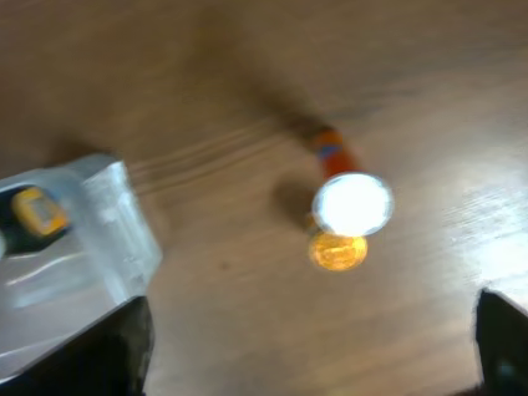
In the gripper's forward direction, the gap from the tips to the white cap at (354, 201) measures 10.8 centimeters.
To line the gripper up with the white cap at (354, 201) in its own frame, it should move 2.7 centimeters to the right and 2.8 centimeters down.
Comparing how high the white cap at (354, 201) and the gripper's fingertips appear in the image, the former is higher.
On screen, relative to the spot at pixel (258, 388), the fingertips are higher.
